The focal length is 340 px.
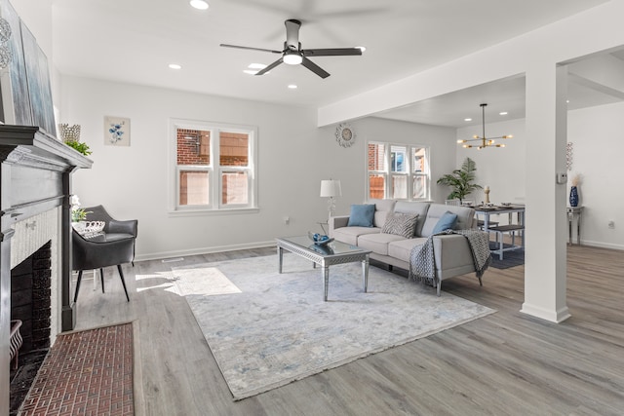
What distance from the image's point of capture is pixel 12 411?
1717 millimetres

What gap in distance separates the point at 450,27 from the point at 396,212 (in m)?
2.56

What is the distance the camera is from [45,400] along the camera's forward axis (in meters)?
1.84

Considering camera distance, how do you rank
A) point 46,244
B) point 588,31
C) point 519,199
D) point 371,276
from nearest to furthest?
point 46,244 → point 588,31 → point 371,276 → point 519,199

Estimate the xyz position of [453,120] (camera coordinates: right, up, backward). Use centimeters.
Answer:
(329, 204, -784)

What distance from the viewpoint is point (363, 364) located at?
7.36ft

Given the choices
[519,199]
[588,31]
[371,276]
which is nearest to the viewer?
[588,31]

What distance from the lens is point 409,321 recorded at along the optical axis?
2930 millimetres

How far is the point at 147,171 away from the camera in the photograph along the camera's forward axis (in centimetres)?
528

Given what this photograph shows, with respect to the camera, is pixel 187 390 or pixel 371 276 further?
pixel 371 276

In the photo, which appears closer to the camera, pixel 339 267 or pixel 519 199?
pixel 339 267

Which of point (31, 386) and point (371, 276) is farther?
point (371, 276)

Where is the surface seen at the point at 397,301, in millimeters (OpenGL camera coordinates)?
(856, -939, -3393)

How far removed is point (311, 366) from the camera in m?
2.21

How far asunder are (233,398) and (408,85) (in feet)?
14.1

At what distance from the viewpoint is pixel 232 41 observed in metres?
3.59

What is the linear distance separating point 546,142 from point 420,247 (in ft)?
5.01

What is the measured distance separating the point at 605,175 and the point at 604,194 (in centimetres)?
35

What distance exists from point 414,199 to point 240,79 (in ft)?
17.6

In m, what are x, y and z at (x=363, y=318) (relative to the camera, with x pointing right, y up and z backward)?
(0.45, -0.97, -2.99)

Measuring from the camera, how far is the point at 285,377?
2.08m

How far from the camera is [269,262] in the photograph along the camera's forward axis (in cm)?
502

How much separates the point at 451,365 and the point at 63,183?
3152mm
